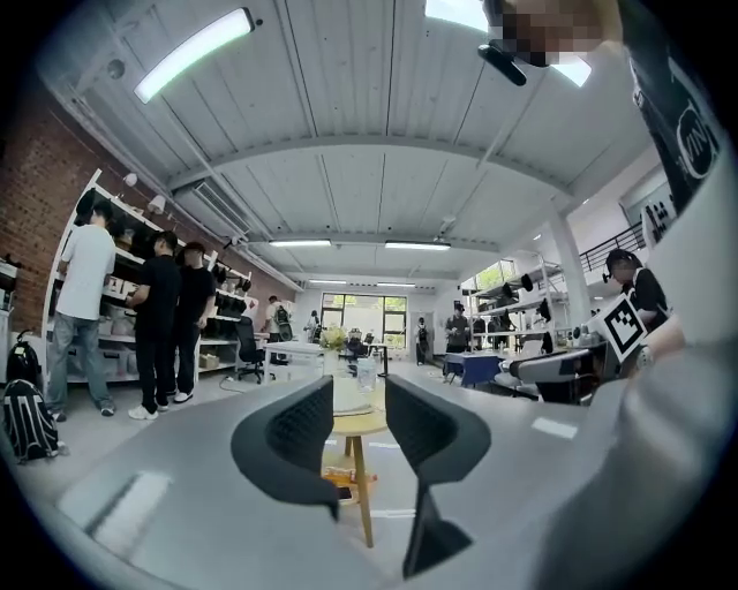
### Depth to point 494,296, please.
3.424 m

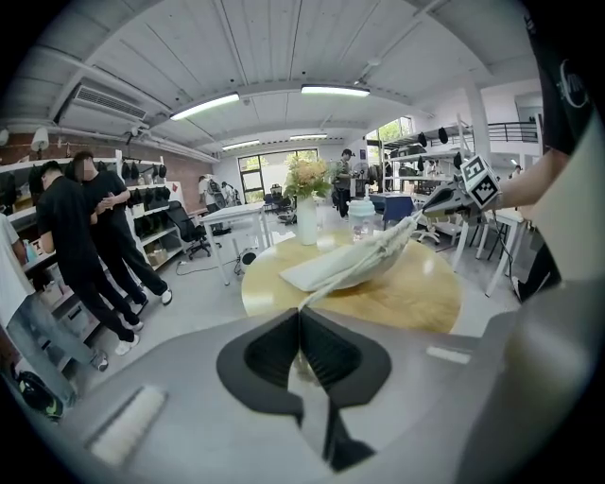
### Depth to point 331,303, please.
0.266 m

